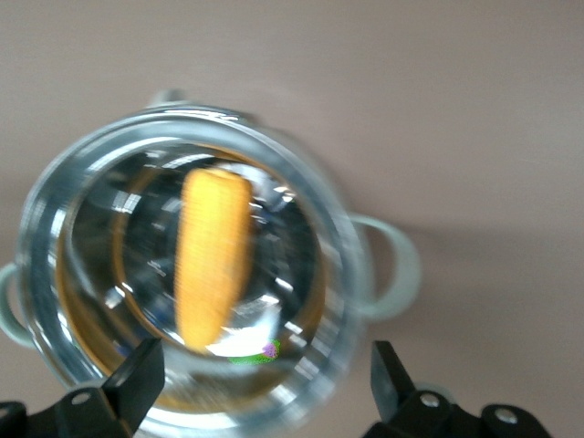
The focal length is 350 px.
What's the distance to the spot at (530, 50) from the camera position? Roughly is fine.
32 centimetres
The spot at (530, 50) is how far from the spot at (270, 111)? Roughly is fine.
24 centimetres
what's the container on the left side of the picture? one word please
pot
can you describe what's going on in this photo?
a shiny metal pot with pale handles sits on a plain beige-grey surface, with a yellow corn cob inside it. two black gripper fingers reach in from the bottom edge. the picture is a bit blurry, as if the camera was moving.
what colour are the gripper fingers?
black
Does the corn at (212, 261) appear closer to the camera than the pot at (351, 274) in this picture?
No
